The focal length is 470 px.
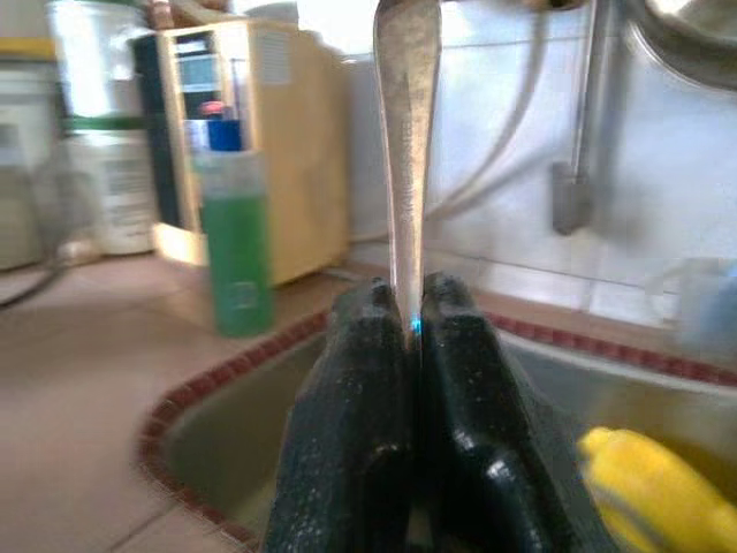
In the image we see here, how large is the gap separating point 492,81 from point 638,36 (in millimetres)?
136

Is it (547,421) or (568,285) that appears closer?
(547,421)

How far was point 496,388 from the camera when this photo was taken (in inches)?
2.42

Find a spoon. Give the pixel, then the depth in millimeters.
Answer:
(405, 151), 95 millimeters

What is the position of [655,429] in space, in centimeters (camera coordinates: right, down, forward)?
(24.8, 13.7, 39.9)

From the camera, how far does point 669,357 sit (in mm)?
411

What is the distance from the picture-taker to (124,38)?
0.607 m

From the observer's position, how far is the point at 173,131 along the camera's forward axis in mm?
534

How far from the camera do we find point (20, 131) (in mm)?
623

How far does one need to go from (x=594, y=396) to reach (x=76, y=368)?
45.7 centimetres

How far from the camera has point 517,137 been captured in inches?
19.30

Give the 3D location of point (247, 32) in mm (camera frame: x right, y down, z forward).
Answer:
(-113, -223, 434)

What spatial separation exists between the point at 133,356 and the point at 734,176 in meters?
0.547

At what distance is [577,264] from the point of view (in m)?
0.494

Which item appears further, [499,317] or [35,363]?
[499,317]

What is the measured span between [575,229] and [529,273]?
11.0cm

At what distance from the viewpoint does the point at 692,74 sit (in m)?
0.383

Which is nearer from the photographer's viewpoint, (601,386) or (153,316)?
(601,386)
